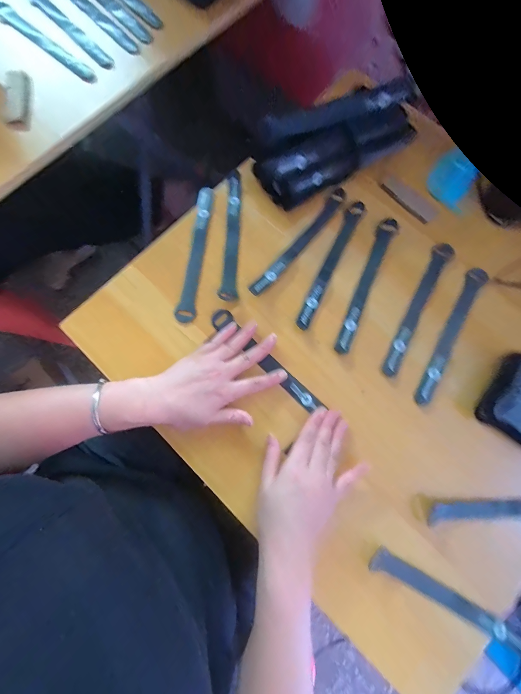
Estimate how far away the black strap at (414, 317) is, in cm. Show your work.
Edges: (447, 243), (384, 375)
True size ~ 18.7 cm
Size in the image = sqrt((447 - 384)**2 + (375 - 243)**2) = 146 px
Focal length ~ 280 px
Distance = focal length * true size / size in the image = 280 * 18.7 / 146 = 35.9 cm
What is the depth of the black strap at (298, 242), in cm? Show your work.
Edges: (344, 190), (253, 294)
True size ~ 18.3 cm
Size in the image = sqrt((344 - 253)**2 + (294 - 190)**2) = 138 px
Distance = focal length * true size / size in the image = 280 * 18.3 / 138 = 37.1 cm
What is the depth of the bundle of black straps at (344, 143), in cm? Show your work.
Edges: (255, 175), (416, 88)
True size ~ 24.3 cm
Size in the image = sqrt((416 - 255)**2 + (175 - 88)**2) = 183 px
Distance = focal length * true size / size in the image = 280 * 24.3 / 183 = 37.2 cm
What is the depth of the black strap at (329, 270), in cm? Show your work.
Edges: (359, 201), (299, 327)
True size ~ 18.4 cm
Size in the image = sqrt((359 - 299)**2 + (327 - 201)**2) = 140 px
Distance = focal length * true size / size in the image = 280 * 18.4 / 140 = 36.8 cm
